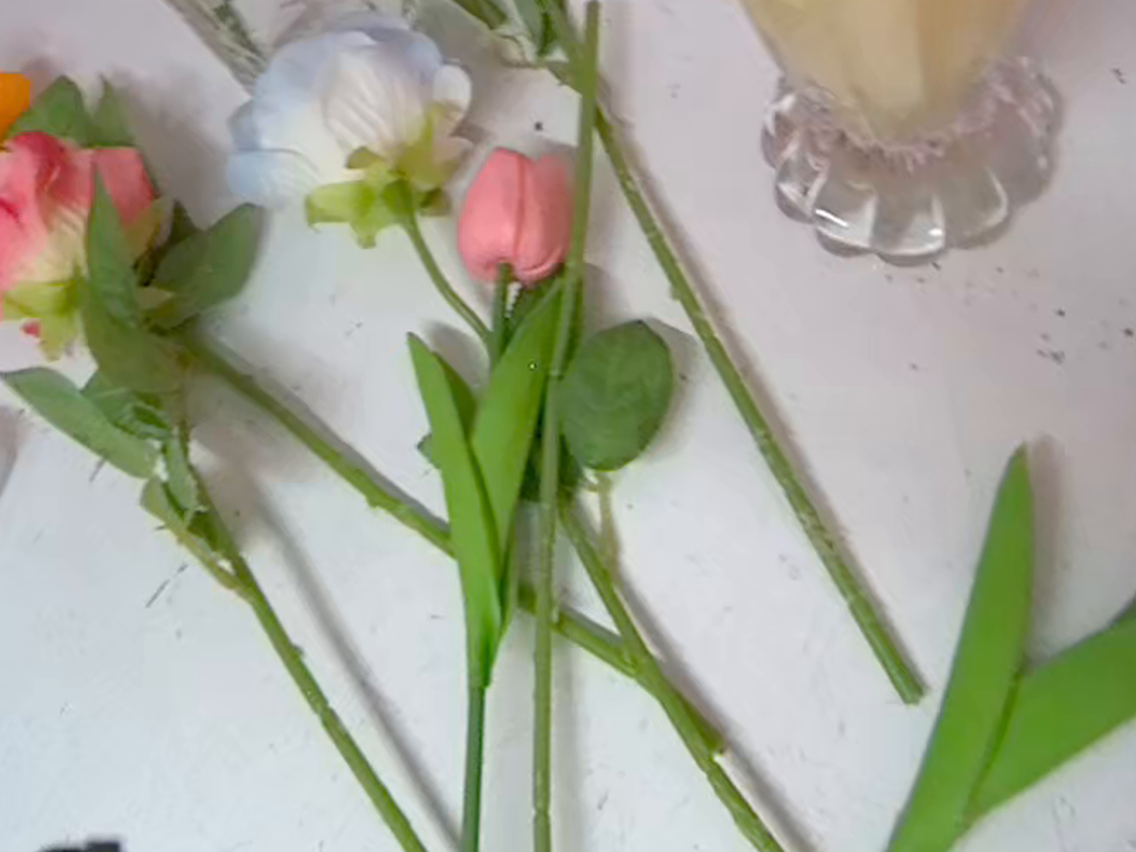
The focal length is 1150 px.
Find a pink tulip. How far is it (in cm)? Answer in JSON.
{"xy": [514, 201], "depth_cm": 37.9}
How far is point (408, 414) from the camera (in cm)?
39.1
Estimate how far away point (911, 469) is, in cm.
33.6
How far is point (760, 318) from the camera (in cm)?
37.1
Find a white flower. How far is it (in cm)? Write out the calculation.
Pixel: (354, 109)
Edges: (255, 89), (458, 157)
Apparent size = √((458 − 255)² + (157 − 89)²) = 214 px
Real size ≈ 7.0 cm
Depth = focal length × real size ÷ apparent size = 1150 × 7.0 ÷ 214 = 37.6 cm
